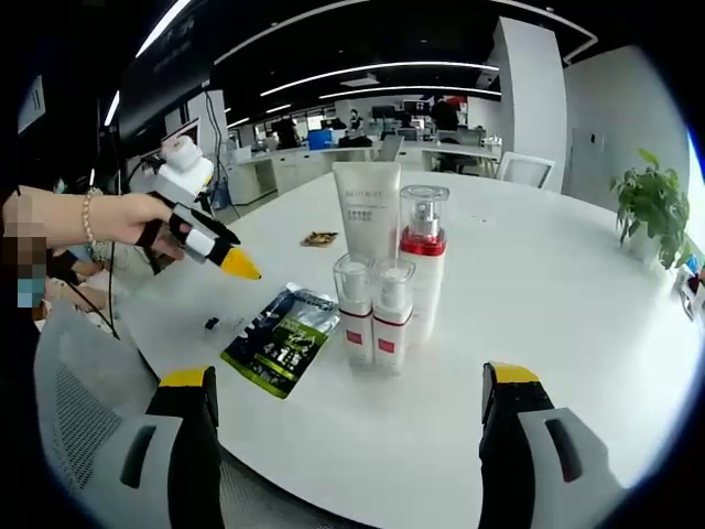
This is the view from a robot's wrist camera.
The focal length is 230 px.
Prompt: Is the spot at pixel (468, 157) or is the spot at pixel (408, 76) the farther one from the camera?
Response: I'd go with the spot at pixel (408, 76).

Prompt: From the camera, how far is the spot at pixel (185, 384)?
Response: Somewhere near 0.07 metres.

Prompt: What depth does the camera see the spot at pixel (531, 224) at?
Response: 0.47 metres from the camera.

Prompt: How far is the spot at pixel (444, 341) from me, looking through this camera?
Response: Looks like 0.24 metres.

Prompt: How far off is the spot at pixel (344, 155) from whoever took this picture?
Response: 2.74 metres, roughly.

Prompt: What is the depth value of the spot at pixel (423, 111)?
Response: Looks like 4.02 metres.

